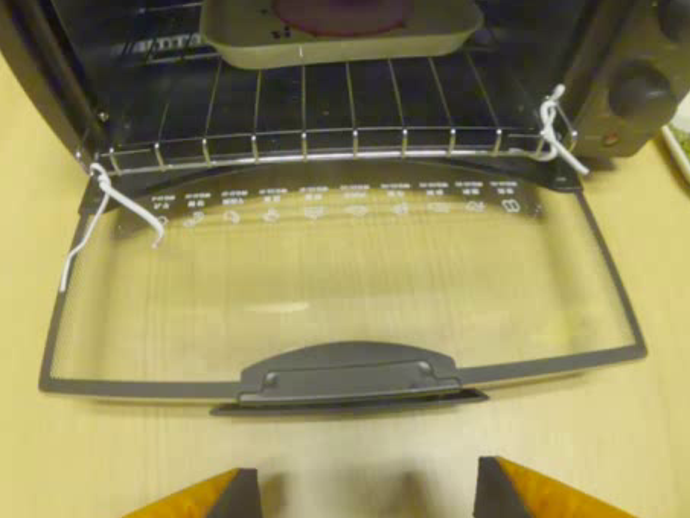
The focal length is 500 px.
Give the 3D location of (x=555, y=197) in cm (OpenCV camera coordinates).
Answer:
(11.9, -4.0, 25.5)

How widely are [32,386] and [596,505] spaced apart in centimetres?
25.2

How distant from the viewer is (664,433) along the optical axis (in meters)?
0.19

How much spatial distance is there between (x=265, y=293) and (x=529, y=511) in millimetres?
162

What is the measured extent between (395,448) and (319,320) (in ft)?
0.24

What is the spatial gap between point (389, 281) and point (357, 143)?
7.7 centimetres

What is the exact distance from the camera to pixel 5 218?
26.0cm

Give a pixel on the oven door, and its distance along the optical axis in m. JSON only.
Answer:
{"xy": [343, 271], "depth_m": 0.236}

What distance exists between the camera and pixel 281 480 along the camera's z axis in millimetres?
189

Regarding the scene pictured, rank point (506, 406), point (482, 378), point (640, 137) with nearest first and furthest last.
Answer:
point (482, 378)
point (506, 406)
point (640, 137)

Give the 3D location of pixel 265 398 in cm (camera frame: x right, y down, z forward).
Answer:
(-3.0, 5.9, 17.3)

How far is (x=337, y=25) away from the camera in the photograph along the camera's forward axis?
0.24m

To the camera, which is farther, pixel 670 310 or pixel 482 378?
pixel 670 310

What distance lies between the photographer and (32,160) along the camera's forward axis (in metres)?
0.28

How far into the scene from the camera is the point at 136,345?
0.710 feet

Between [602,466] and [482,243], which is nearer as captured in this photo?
[602,466]

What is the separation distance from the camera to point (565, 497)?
0.11 m

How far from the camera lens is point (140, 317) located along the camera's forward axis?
0.734ft
